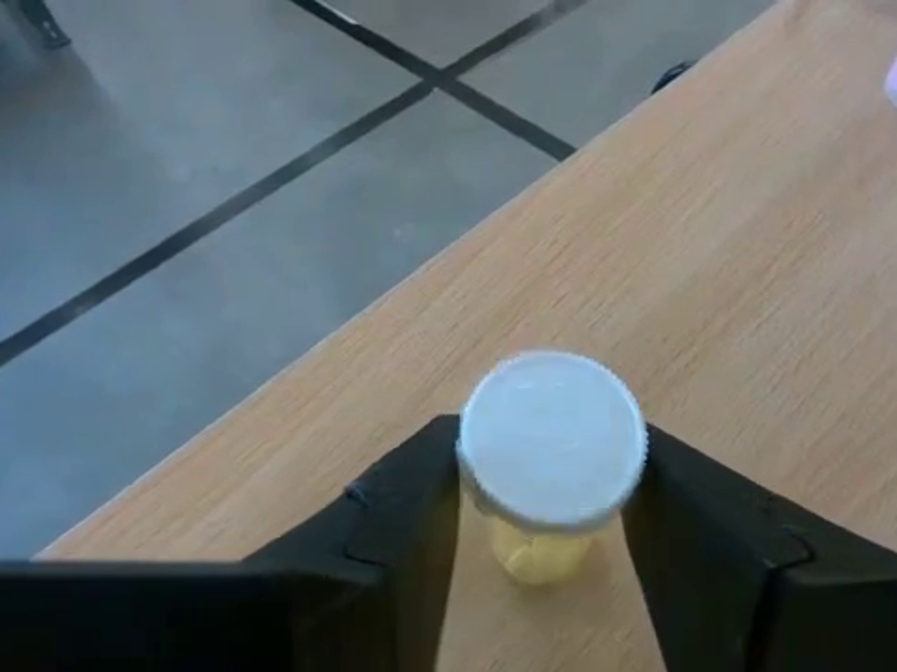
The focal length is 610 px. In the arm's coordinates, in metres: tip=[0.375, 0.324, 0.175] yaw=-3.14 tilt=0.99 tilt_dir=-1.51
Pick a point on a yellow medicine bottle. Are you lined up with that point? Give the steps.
Yellow medicine bottle: at (550, 469)
Spot straight below the gripper: (549, 446)
Offset right in the image ≈ -0.001 m
Offset up in the image ≈ -0.014 m
Image right, in the arm's axes = (cos(yaw), sin(yaw)) = (cos(-3.14), sin(-3.14)) = (-1.000, -0.002)
Image up, in the arm's axes = (-sin(yaw), cos(yaw)) = (0.002, -1.000)
Move = offset right · image right + offset up · image up = -0.001 · (-1.000, -0.002) + (-0.014) · (0.002, -1.000) = (0.001, 0.014) m
New position = tip + move = (0.375, 0.324) + (0.001, 0.014) = (0.376, 0.338) m
Distance to move = √(0.001² + 0.014²) = 0.014 m
Lined up (within 0.02 m)? 0.014 < 0.02, so yes
